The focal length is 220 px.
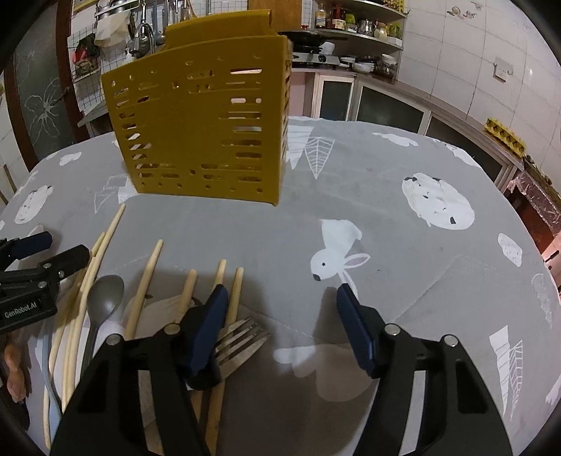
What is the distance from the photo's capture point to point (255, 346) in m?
0.105

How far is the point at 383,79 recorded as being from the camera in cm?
105.4

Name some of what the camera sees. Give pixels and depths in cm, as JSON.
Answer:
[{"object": "metal fork", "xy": [242, 340], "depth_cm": 10.6}, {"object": "table", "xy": [403, 218], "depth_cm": 17.3}, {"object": "grey spoon", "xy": [105, 298], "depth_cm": 11.0}]

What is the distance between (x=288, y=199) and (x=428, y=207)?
146mm

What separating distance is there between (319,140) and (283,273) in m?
0.189

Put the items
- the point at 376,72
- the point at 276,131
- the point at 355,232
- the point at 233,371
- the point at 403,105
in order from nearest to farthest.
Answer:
the point at 233,371 → the point at 276,131 → the point at 355,232 → the point at 403,105 → the point at 376,72

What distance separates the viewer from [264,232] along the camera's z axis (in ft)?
0.519

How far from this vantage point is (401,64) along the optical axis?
1.147m

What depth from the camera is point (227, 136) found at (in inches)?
5.53

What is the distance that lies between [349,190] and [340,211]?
0.031 metres

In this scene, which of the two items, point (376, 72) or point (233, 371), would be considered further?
point (376, 72)

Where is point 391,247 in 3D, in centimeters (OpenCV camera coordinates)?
(8.5, 1.3, 15.1)

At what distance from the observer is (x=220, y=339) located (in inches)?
4.13

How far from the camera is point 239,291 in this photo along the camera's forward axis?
0.126 metres

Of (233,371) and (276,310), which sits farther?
(276,310)

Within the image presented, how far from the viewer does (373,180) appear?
0.205 meters

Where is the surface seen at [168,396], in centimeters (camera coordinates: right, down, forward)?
(-3.2, 4.7, 4.1)

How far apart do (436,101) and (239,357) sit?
1.465 m
